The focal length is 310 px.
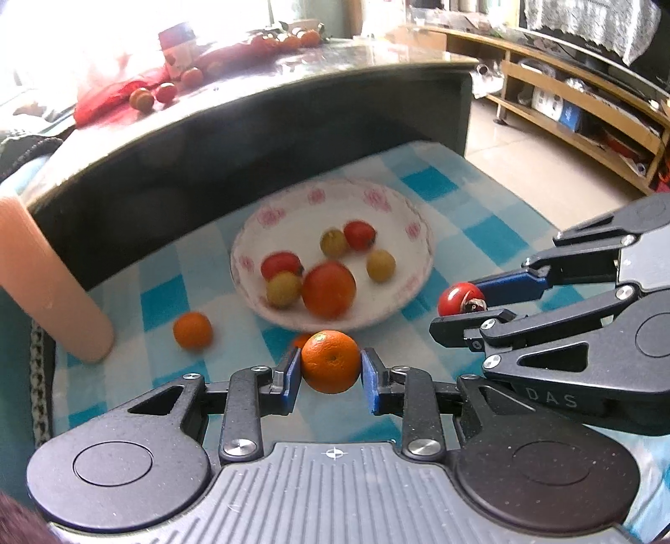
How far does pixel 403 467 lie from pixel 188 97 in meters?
0.402

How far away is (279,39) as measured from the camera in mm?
463

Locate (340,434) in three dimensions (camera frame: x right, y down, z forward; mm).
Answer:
(4, 104, 199)

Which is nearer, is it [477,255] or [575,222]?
[477,255]

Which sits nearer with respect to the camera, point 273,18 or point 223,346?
point 223,346

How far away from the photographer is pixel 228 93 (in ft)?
0.856

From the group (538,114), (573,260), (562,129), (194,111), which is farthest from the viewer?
(538,114)

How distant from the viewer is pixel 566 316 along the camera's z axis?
0.286ft

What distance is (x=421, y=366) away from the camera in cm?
22.4

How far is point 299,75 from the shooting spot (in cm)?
27.7

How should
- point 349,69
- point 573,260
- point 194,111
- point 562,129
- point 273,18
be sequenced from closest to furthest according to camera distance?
point 573,260, point 194,111, point 349,69, point 562,129, point 273,18

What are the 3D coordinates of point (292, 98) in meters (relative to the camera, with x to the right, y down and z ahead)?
(-0.043, -0.188, 0.277)

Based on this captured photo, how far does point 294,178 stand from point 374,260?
16.5cm

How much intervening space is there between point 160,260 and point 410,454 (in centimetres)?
34.2

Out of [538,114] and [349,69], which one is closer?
[349,69]

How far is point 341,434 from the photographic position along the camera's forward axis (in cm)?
19.9

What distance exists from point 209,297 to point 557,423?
0.287m

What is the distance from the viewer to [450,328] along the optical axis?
0.154 meters

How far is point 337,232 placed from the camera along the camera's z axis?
27.8cm

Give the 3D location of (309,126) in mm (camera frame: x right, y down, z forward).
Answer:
(-27, -172, 313)

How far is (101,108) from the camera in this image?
0.444m

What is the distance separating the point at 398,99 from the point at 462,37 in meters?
1.301

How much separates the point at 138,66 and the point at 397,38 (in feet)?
5.124
